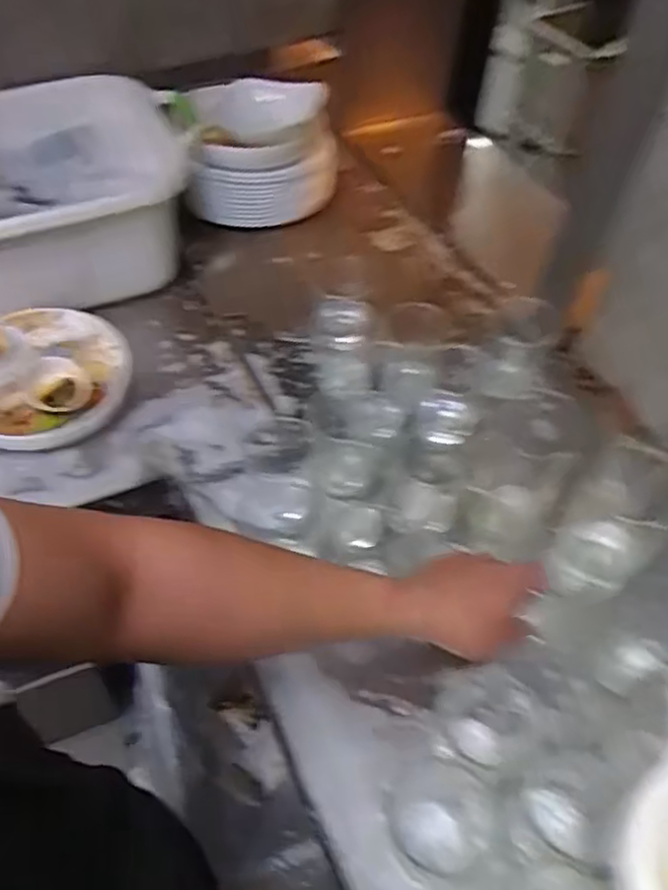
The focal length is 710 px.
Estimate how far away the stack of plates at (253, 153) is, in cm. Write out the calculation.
Edges: (191, 153), (337, 153)
True size ≈ 21.7 cm
Apparent size = 337 - 191 = 146 px
Depth = focal length · true size / apparent size = 710 · 21.7 / 146 = 105.5 cm
